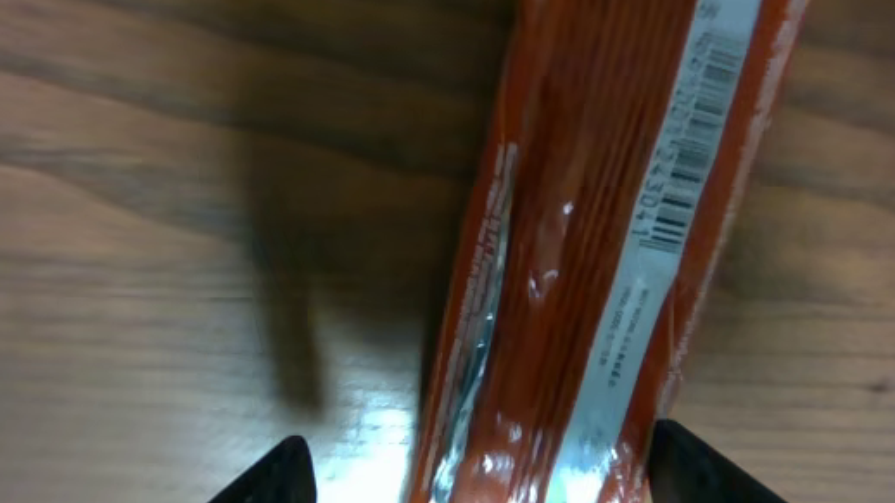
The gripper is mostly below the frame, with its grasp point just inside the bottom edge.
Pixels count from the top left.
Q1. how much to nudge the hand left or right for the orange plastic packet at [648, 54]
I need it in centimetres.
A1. Around 2.6 centimetres to the right.

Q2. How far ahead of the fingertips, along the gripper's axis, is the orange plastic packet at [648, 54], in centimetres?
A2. 1.5 centimetres or so.

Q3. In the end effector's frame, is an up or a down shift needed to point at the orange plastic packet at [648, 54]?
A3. It's up.

